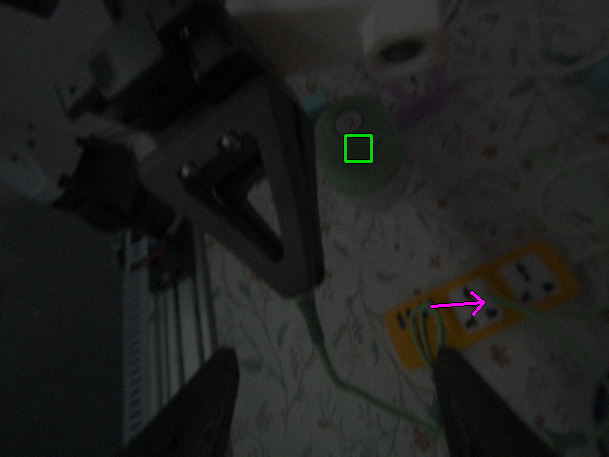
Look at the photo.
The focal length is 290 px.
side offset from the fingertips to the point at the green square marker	0.7 inches right
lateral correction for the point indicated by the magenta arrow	5.0 inches right
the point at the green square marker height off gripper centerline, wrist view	0.6 inches up
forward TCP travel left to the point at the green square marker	7.2 inches
